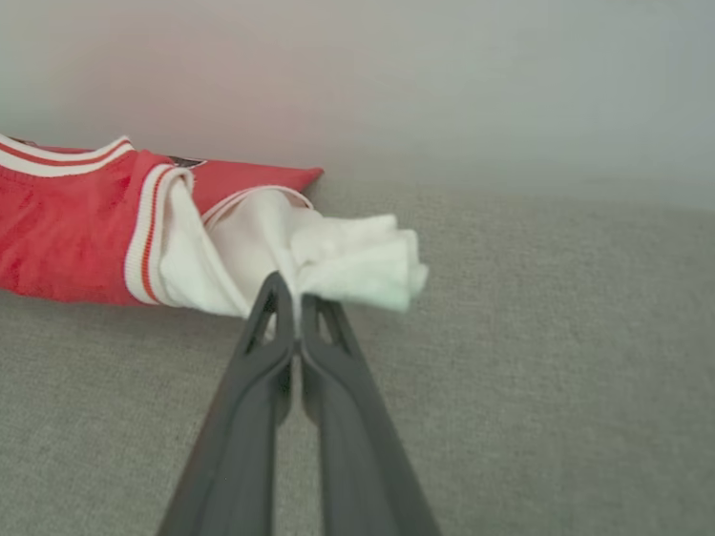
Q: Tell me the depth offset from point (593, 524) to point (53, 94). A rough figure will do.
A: 28 cm.
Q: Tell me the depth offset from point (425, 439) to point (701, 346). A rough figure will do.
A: 5 cm.
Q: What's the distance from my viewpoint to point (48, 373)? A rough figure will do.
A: 22 cm.
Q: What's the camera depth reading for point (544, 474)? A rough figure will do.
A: 21 cm.
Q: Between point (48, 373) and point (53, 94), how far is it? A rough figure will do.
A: 41 cm.
